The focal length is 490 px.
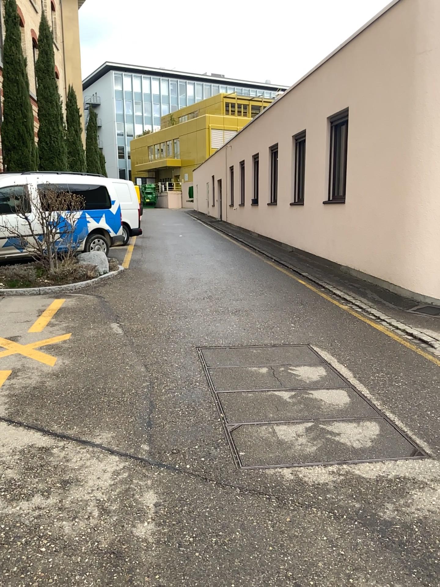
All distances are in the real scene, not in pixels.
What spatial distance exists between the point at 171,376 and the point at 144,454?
50.7 inches

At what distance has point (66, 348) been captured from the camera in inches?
188

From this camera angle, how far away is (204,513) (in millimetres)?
2385

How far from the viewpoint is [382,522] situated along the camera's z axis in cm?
236

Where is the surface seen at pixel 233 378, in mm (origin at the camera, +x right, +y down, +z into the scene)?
(126, 784, 4195)

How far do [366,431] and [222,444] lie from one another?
1.00 metres

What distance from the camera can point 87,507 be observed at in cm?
241

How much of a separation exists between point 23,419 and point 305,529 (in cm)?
202

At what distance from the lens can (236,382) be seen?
4.09 meters

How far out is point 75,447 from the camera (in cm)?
297

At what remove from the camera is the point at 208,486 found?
8.60 feet

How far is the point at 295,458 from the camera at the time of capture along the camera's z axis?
293cm

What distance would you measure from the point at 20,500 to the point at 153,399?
139 centimetres

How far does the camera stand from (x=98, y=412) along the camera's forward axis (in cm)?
345

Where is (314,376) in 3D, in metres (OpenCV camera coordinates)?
(0.83, 0.77, 4.25)

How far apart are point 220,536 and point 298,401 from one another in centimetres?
166

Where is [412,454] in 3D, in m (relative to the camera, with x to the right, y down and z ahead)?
(1.19, 1.03, 3.01)
